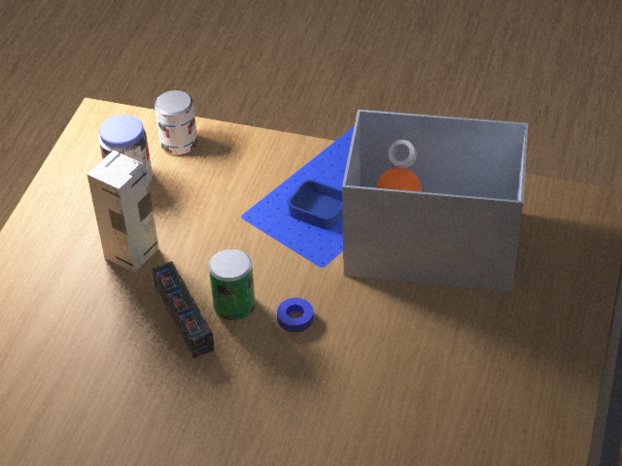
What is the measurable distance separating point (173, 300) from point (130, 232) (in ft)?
0.493

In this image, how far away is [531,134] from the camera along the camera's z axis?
3.600 m

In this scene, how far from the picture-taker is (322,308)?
2274 millimetres

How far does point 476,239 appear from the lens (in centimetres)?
220.7

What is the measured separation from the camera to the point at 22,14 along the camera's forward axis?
4.060 metres

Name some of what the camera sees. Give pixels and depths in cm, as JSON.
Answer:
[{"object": "tray", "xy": [317, 204], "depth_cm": 245.0}]

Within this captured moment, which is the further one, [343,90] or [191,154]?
[343,90]

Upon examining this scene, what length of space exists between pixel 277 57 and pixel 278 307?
174.5 centimetres

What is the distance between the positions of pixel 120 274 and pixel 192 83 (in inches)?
60.78

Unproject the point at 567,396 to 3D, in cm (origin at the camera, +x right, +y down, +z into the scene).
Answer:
(42.0, 26.8, 212.5)

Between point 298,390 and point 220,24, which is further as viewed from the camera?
point 220,24

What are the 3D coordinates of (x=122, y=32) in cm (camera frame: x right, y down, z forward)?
(-57.7, -61.6, 397.9)

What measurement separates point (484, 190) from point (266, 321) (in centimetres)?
48.0

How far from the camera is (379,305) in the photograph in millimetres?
2275

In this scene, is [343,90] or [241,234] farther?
[343,90]

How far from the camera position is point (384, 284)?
2308mm

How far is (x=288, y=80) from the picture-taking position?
3.796m

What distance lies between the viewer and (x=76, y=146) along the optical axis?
2590 millimetres
